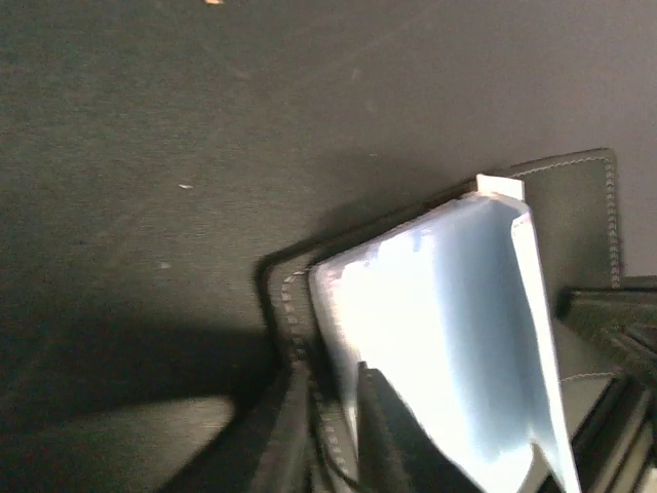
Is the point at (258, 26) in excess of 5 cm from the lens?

Yes.

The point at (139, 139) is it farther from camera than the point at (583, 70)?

No.

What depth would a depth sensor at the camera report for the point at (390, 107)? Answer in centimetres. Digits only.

11.9

